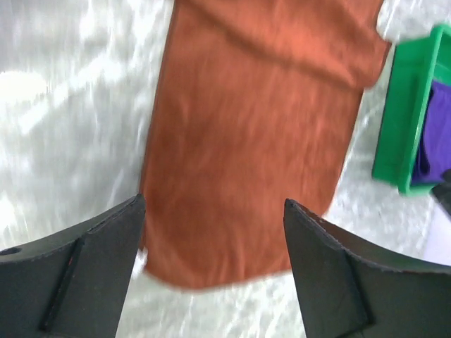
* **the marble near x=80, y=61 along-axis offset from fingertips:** 114 mm
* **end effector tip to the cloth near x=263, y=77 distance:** 200 mm
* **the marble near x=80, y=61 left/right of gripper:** left
